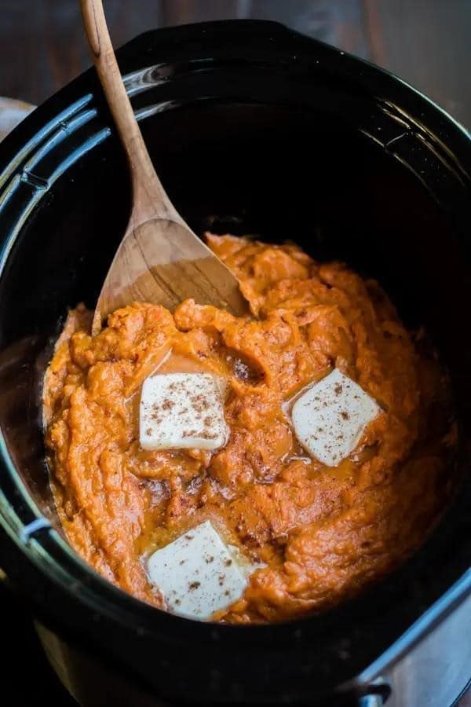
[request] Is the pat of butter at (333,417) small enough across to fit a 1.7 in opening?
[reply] Yes
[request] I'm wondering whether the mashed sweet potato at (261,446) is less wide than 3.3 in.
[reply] No
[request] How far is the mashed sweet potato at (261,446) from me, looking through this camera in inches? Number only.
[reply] 19.9
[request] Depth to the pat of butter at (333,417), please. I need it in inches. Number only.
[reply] 20.2
